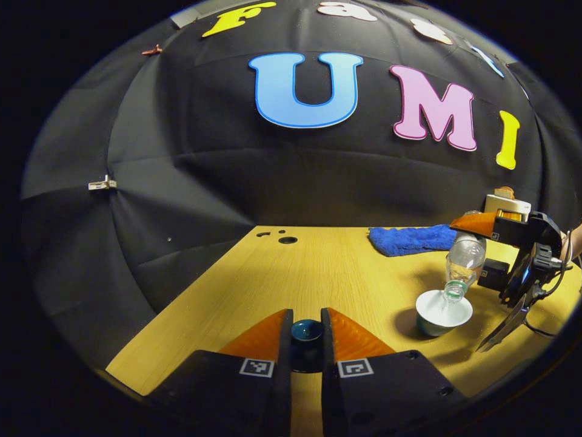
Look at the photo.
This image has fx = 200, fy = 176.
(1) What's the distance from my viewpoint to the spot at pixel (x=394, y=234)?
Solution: 490 millimeters
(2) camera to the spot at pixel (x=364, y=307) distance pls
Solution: 251 millimeters
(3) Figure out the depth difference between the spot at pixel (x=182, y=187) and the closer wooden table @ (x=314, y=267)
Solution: 176 millimeters
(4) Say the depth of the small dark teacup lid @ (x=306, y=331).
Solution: 98 millimeters
